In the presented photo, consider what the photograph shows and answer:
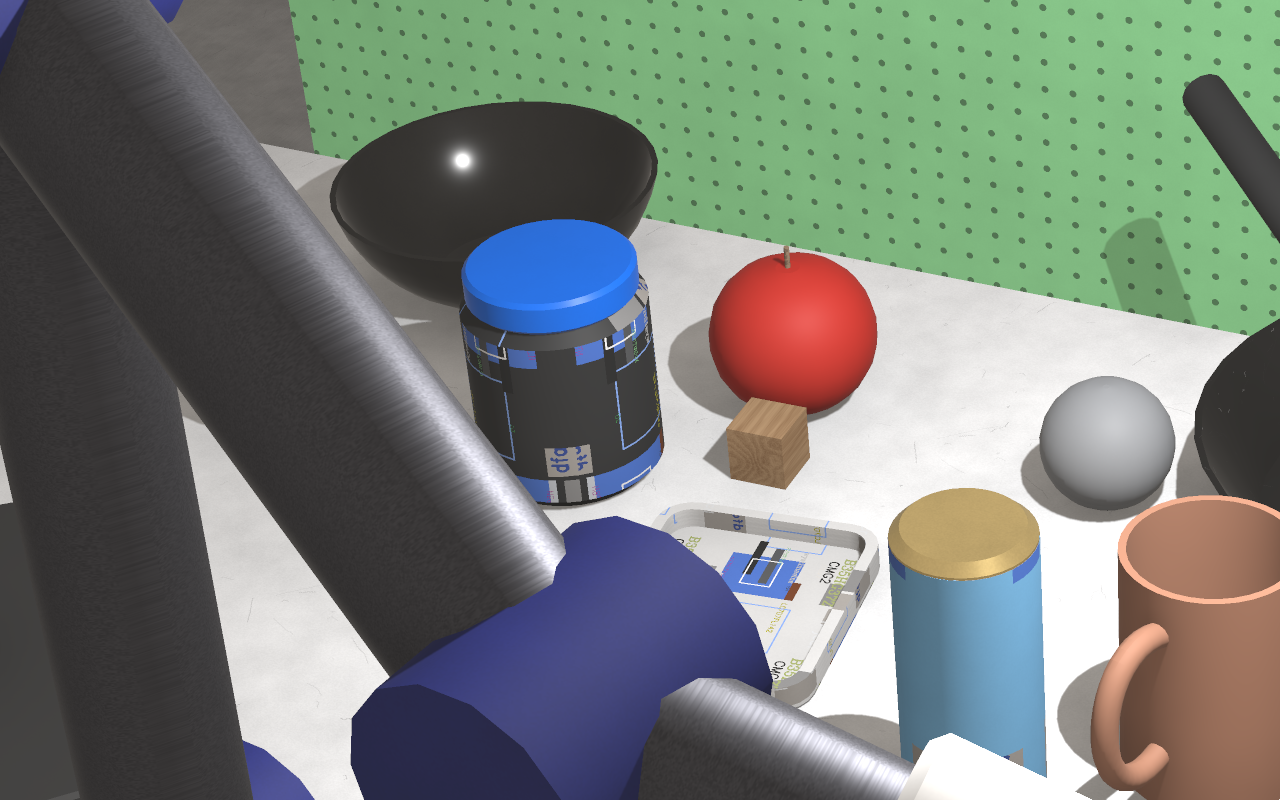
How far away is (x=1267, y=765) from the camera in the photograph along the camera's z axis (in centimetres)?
112.8

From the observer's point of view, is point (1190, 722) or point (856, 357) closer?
point (1190, 722)

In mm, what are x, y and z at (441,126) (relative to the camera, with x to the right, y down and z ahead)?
(-100, -138, 1559)

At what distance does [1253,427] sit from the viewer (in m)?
1.313

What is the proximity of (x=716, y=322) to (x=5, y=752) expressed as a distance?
0.366 meters

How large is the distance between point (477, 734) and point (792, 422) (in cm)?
74.7

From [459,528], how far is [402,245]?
0.911 meters

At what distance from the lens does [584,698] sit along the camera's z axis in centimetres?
60.5

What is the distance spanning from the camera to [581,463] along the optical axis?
1.329 m

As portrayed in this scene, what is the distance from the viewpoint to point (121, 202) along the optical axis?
664 mm

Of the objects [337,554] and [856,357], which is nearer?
[337,554]

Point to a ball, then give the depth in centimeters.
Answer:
(1107,443), 127.0 centimeters

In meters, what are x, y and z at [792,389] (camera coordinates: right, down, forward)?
(0.067, -0.005, 1.356)

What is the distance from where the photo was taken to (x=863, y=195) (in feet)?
6.302

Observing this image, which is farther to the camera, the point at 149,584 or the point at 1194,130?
the point at 1194,130

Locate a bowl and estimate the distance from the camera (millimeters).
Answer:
(486, 185), 1563 millimeters

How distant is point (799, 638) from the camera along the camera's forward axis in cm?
124.7

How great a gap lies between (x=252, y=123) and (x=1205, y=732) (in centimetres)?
280.7

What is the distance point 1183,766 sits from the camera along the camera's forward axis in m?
1.128
